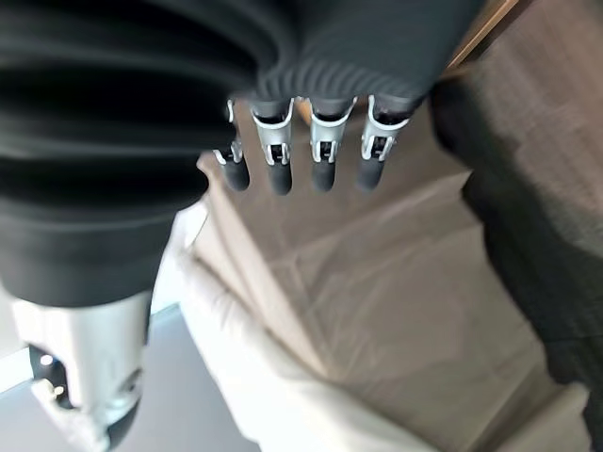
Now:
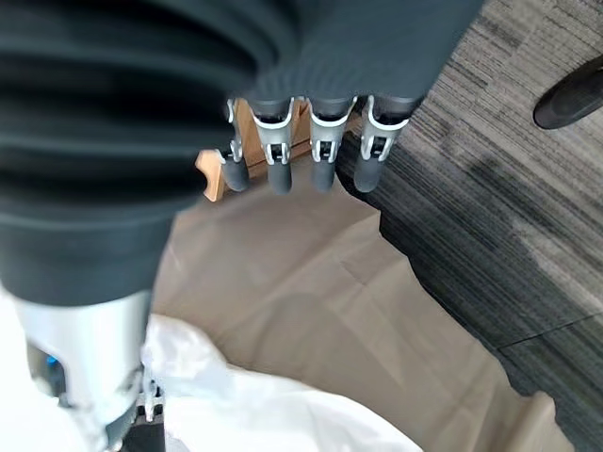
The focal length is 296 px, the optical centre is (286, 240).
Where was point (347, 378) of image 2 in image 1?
[394, 317]
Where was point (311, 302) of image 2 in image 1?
[377, 243]
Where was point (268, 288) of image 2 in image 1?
[340, 219]
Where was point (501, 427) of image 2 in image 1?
[527, 403]
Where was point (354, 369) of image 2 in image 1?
[403, 312]
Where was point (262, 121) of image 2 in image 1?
on the gripper
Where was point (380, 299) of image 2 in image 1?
[443, 258]
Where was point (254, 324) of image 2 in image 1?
[321, 247]
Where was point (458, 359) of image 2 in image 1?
[504, 332]
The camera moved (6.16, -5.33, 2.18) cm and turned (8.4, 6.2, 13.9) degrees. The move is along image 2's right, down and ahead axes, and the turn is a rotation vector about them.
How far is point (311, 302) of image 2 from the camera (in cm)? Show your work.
Match in image 1: (377, 243)
Lens distortion: small
Without the rotation = (377, 243) rotated by (-8.4, -6.2, -13.9) degrees = (347, 268)
Parallax in x = 347 - 311 = 36 px
Pixels from centre = 347 - 286 = 61 px
Depth = (focal length * move right - pixels from centre * move ahead) / parallax = (296 * 6.16 - 61 * 2.18) / 36 = (1823.36 - 132.98) / 36 = 1690.38 / 36 = 47.0 cm
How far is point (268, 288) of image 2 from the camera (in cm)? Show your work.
Match in image 1: (340, 219)
Lens distortion: small
Without the rotation = (340, 219) rotated by (-8.4, -6.2, -13.9) degrees = (306, 254)
Parallax in x = 306 - 268 = 38 px
Pixels from centre = 306 - 286 = 20 px
Depth = (focal length * move right - pixels from centre * move ahead) / parallax = (296 * 6.16 - 20 * 2.18) / 38 = (1823.36 - 43.6) / 38 = 1779.76 / 38 = 46.8 cm
